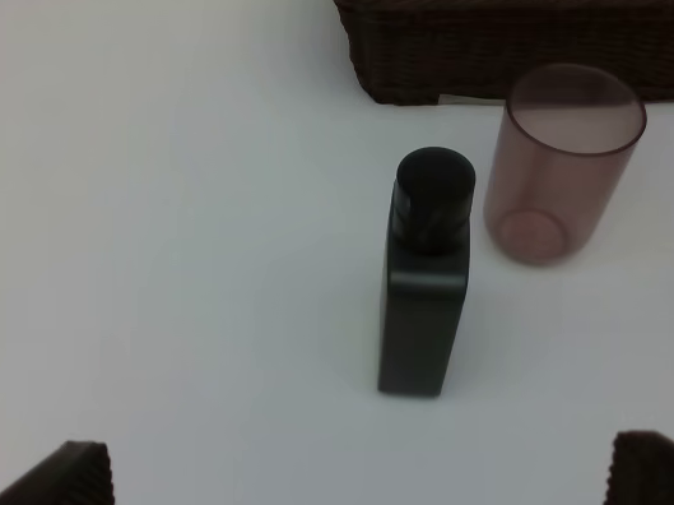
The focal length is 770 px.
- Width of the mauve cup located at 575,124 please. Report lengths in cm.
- Somewhere near 6 cm.
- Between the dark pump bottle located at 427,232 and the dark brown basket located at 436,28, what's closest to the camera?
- The closer one is the dark pump bottle.
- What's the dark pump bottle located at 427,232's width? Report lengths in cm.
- I'd say 3 cm.
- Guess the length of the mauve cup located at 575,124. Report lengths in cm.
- Roughly 11 cm at its longest.
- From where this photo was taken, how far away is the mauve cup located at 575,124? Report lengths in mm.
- Depth: 400 mm.
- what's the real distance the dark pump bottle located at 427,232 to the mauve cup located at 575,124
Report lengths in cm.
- About 14 cm, straight-line.
